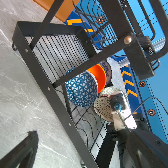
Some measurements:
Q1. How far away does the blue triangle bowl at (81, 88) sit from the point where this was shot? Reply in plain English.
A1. The scene depth at the blue triangle bowl at (81, 88) is 293 mm.

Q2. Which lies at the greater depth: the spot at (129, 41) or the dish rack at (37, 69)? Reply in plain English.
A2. Checking the spot at (129, 41) against the dish rack at (37, 69), the farther from the camera turns out to be the dish rack at (37, 69).

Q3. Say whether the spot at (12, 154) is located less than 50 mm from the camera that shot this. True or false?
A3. False.

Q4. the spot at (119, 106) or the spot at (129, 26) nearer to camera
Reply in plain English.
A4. Comparing how far the spot at (119, 106) and the spot at (129, 26) are from the camera, the nearer is the spot at (129, 26).

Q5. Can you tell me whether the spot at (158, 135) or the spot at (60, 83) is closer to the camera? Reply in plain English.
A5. Looking at the spot at (158, 135) and the spot at (60, 83), what sits nearer the lens is the spot at (60, 83).

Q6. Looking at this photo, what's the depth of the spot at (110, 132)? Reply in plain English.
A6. Seen from the camera, the spot at (110, 132) lies at a depth of 271 mm.

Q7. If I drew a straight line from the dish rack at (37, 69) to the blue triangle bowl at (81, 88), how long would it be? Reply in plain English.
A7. The 3D distance between the dish rack at (37, 69) and the blue triangle bowl at (81, 88) comes to 132 mm.

